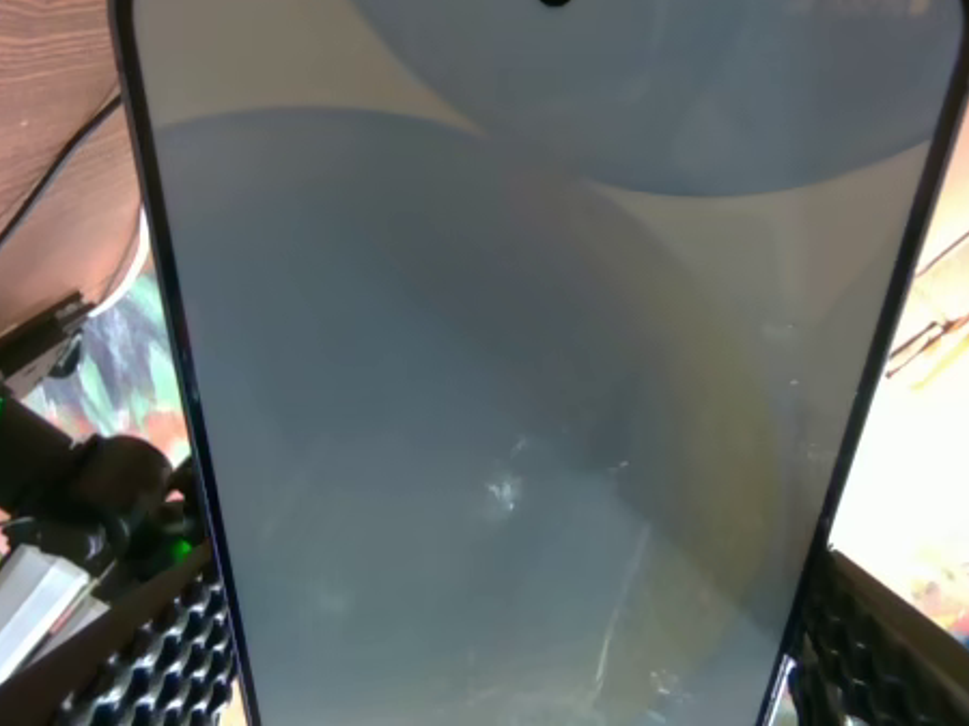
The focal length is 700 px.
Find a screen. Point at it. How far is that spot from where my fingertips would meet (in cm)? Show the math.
Where the fingertips would meet: pixel (488, 587), depth ≈ 9.5 cm
Screen: pixel (537, 382), depth ≈ 7.7 cm
Forward = object depth - fingertip depth = 7.7 - 9.5 = -1.8 cm
Right of the fingertips ≈ 0.6 cm
Down from the fingertips ≈ -2.9 cm
Straight-line distance = √(forward² + right² + down²) = √((-1.8)² + 0.6² + (-2.9)²) = 3.5 cm
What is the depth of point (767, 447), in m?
0.080
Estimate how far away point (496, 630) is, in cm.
9.4
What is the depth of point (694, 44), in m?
0.063
